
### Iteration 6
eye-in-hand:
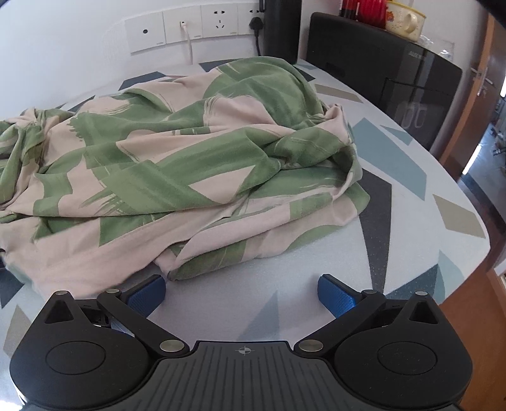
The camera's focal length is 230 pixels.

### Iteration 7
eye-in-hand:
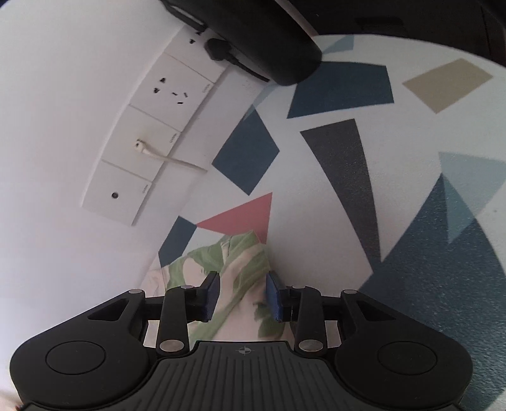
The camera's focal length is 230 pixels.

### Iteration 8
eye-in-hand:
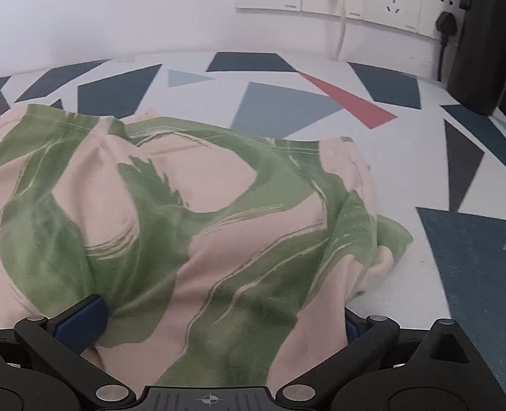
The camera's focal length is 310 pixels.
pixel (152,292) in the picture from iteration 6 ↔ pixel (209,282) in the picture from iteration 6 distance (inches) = 2.0
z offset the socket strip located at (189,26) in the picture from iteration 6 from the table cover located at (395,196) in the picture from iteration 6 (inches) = 7.4
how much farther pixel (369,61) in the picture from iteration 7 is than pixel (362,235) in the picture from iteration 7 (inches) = 1.2
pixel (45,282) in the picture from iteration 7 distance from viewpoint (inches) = 13.2
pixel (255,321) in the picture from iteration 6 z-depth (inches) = 5.6
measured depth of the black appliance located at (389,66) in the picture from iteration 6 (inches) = 11.4
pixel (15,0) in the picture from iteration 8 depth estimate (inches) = 12.6
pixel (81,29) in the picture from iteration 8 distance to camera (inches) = 14.9
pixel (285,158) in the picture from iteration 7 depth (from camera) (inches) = 9.3
